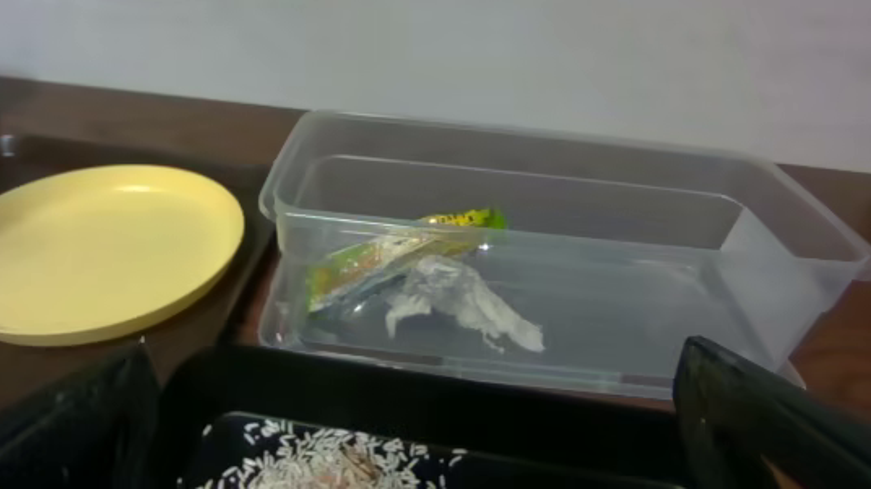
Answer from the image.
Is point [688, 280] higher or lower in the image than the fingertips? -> Point [688, 280] is higher in the image.
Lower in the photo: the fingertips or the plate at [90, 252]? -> The fingertips are lower in the photo.
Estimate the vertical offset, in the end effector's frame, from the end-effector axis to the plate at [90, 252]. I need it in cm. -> Move 11.3 cm down.
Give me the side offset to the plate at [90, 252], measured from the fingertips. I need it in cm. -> About 21.6 cm to the left.
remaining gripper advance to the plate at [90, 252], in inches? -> Close to 9.3 in.
